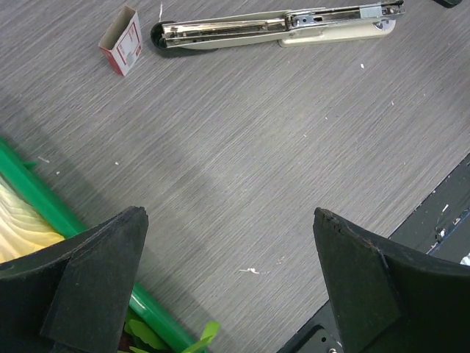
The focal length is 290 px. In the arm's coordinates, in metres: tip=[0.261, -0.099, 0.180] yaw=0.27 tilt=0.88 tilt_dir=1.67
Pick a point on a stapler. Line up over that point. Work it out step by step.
Stapler: pixel (322, 25)
Where the gripper would land: (200, 192)
Gap right in the image ~ 0.128 m
Gap up in the image ~ 0.180 m
Image right, in the arm's axes = (cos(yaw), sin(yaw)) = (cos(0.27), sin(0.27)) = (0.964, 0.267)
Image up, in the arm's axes = (-sin(yaw), cos(yaw)) = (-0.267, 0.964)
Move = gap right * image right + gap up * image up = 0.128 * (0.964, 0.267) + 0.180 * (-0.267, 0.964) = (0.075, 0.208) m
Goal = tip + move = (0.261, -0.099) + (0.075, 0.208) = (0.336, 0.109) m
Distance to move = sqrt(0.075**2 + 0.208**2) = 0.221 m
Lined up to begin with (within 0.02 m)? 0.221 >= 0.02, so no
